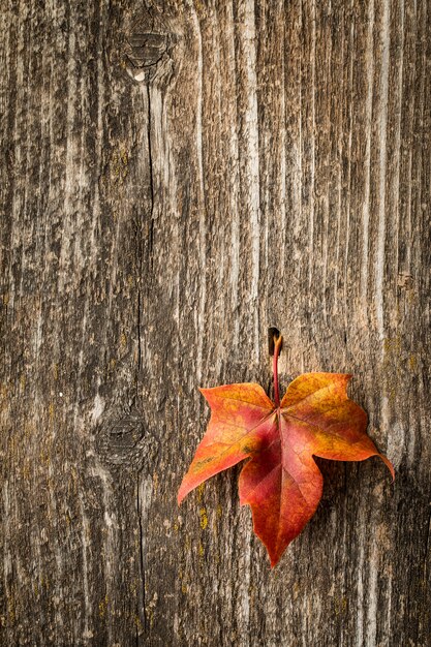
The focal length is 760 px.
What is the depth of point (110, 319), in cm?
27.3
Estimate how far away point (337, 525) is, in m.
0.27
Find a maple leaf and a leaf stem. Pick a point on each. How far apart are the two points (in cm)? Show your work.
Maple leaf: at (281, 448), depth ≈ 25.6 cm
Leaf stem: at (275, 368), depth ≈ 26.1 cm
Difference across the image ≈ 2.7 cm
Depth difference = 26.1 - 25.6 = 0.5 cm
Total distance = √(difference across the image² + depth difference²) = √(2.7² + 0.5²) = 2.7 cm
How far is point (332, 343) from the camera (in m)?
0.27
